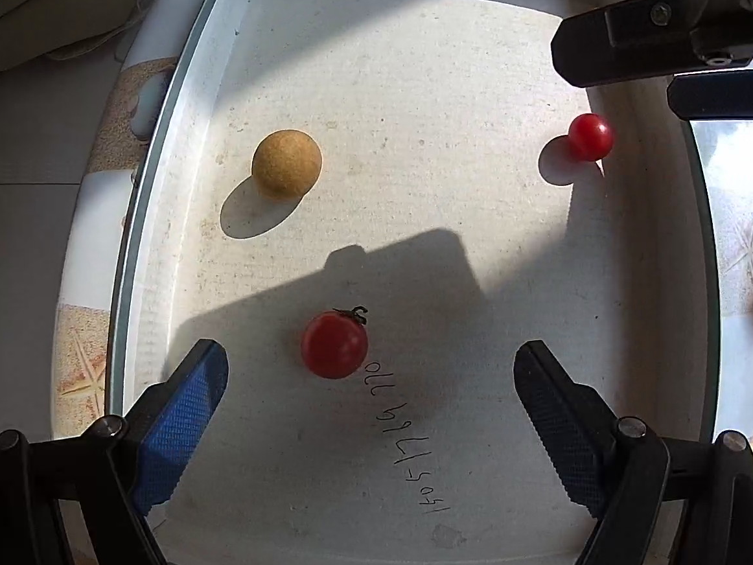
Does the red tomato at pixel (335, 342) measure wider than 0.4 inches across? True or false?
True.

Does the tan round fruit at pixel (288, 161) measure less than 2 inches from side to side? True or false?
True.

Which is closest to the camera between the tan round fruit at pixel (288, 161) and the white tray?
The tan round fruit is closer.

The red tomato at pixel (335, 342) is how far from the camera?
That's 4.7 inches.

